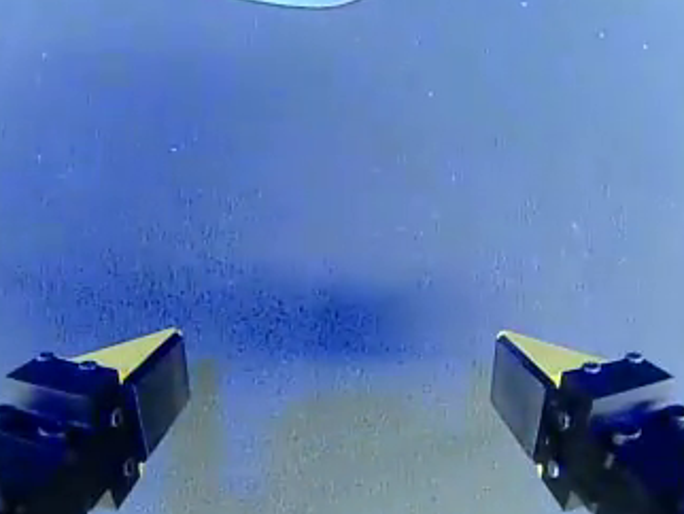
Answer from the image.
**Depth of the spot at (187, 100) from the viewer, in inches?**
About 5.2 in from the camera.

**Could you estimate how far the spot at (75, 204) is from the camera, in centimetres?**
Looks like 13.1 cm.

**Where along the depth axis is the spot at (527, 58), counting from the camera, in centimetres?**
I'd say 13.9 cm.

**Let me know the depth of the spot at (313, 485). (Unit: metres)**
0.145 m.

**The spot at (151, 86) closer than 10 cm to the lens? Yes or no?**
No

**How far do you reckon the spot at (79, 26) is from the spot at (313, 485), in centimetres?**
About 18.4 cm apart.

